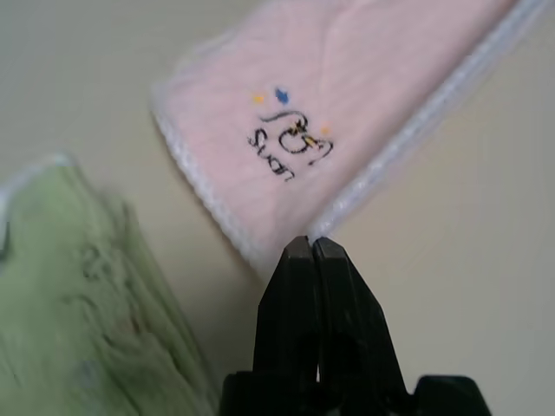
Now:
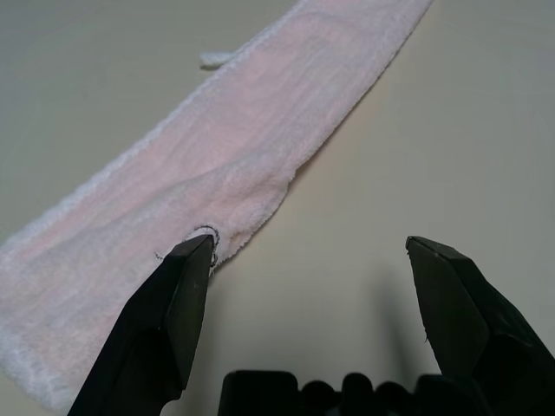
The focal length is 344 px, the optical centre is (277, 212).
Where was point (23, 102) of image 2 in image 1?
out of view
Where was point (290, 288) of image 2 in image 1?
[494, 248]
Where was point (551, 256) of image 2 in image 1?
out of view
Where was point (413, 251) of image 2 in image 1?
on the gripper
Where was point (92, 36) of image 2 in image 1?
out of view
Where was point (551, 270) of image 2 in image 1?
out of view
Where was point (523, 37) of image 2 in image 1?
out of view
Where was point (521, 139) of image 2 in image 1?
out of view
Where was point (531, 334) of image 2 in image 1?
on the gripper
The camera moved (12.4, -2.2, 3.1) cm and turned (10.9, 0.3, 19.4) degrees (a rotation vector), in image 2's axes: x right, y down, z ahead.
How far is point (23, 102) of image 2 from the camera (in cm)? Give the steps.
Same point in image 1: out of view, so can't triangulate
Depth ≈ 30.2 cm
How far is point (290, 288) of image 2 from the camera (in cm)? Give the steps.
Same point in image 1: (494, 248)
Lens distortion: small
With the camera's turn undone = (494, 248) rotated by (-10.9, -0.3, -19.4) degrees = (506, 238)
Shift in x = 506 - 290 = 216 px
Pixels from centre = 506 - 277 = 229 px
Depth = (focal length × move right - pixels from centre × move ahead) / shift = (344 × 12.4 - 229 × 3.1) / 216 = (4265.6 - 709.9) / 216 = 3555.7 / 216 = 16.5 cm
